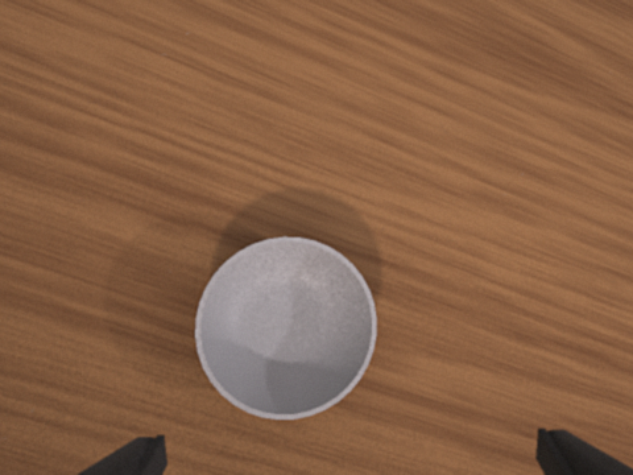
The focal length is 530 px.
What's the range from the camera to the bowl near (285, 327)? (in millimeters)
341 mm
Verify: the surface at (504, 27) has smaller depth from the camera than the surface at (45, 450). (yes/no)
no
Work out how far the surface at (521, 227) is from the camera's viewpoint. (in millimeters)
373 mm
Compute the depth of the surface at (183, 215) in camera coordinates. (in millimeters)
341 mm
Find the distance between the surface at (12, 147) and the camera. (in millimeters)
329 mm
